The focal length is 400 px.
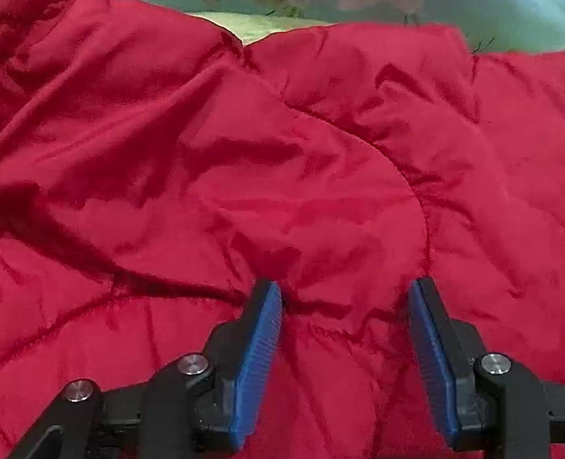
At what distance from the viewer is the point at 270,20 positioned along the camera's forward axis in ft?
1.00

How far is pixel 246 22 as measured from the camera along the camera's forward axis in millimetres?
296

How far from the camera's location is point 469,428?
0.07 m

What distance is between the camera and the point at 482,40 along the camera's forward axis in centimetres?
34.9

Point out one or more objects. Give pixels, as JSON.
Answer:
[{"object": "red quilted jacket", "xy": [248, 177]}]

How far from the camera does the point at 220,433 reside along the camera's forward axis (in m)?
0.07

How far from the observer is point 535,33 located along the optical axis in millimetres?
339

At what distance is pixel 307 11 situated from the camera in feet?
1.02
